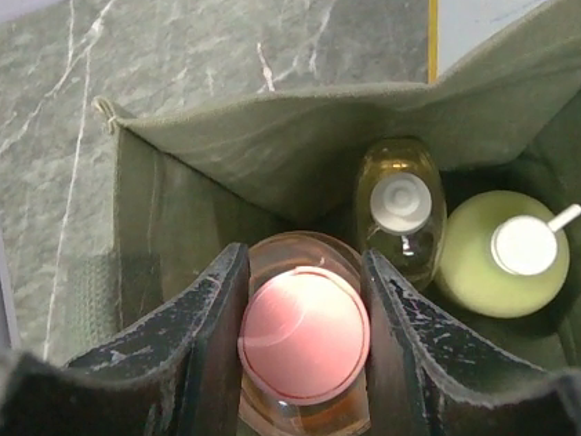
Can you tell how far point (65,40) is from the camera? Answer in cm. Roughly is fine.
Around 53 centimetres.
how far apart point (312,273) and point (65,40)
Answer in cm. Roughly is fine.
Around 49 centimetres.
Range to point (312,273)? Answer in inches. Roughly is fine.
Around 5 inches.
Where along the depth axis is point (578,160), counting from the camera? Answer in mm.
Around 288 millimetres.
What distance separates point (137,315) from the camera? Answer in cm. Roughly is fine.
Around 17 centimetres.
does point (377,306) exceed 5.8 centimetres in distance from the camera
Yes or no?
Yes.
